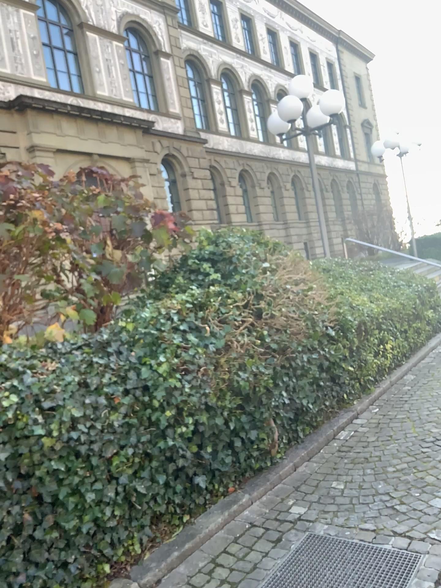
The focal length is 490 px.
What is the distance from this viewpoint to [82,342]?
302 centimetres

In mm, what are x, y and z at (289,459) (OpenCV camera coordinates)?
(551, 1353, 3881)

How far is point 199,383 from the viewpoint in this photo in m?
3.31

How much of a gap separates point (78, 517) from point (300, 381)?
7.48ft

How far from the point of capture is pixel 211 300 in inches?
146

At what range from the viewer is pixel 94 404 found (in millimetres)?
2734

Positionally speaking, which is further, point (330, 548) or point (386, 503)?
point (386, 503)

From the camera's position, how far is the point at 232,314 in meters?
3.76

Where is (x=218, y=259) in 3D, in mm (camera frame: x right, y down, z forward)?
(-11, -258, 4535)

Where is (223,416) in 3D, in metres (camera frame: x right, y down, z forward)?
(0.02, 0.90, 3.46)

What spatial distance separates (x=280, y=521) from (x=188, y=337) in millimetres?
1300

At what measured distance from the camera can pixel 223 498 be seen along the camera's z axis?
329 cm

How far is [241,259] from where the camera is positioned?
14.5ft

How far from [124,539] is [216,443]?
0.94 m

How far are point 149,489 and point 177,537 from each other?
332 mm

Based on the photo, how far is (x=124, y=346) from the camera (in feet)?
10.2

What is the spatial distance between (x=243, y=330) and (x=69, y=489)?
1832mm

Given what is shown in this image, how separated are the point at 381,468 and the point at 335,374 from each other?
1385 mm

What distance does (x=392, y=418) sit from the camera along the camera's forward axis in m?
4.50
